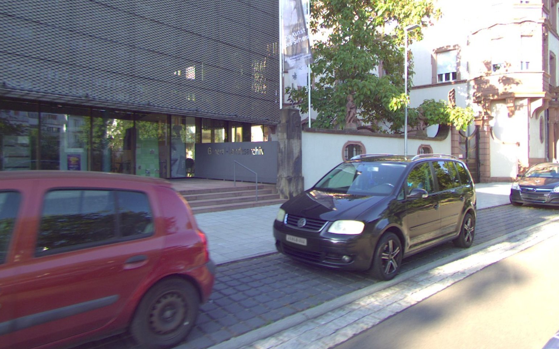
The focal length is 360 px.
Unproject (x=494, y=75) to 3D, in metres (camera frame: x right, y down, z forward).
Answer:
(13.86, -6.18, 23.23)

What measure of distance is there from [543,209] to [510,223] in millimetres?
3520

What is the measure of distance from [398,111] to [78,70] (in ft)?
45.7

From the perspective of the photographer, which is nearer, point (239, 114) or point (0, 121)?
point (239, 114)

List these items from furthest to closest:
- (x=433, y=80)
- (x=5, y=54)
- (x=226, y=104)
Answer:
(x=433, y=80) → (x=226, y=104) → (x=5, y=54)

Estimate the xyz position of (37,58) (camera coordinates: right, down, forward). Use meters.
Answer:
(-7.28, -3.38, 10.62)

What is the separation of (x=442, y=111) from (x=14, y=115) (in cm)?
2272

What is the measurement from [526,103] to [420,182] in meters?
21.7

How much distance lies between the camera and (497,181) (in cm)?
2194

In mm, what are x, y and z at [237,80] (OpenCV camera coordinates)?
(-1992, -4243, 16768)

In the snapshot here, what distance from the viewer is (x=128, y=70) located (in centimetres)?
1276

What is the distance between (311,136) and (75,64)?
8.12 m

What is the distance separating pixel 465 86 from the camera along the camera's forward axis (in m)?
24.9

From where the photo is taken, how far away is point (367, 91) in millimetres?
14972

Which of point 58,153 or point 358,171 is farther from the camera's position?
point 58,153

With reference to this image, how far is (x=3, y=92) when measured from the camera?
9.66 m

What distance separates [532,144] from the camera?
2309 centimetres

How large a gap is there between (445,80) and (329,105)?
44.1 feet

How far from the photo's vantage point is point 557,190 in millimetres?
11430

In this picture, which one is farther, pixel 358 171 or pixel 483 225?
pixel 483 225

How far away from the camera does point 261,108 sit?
1813 cm

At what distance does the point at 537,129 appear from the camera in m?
23.9

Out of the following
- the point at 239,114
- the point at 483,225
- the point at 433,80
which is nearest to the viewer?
the point at 483,225
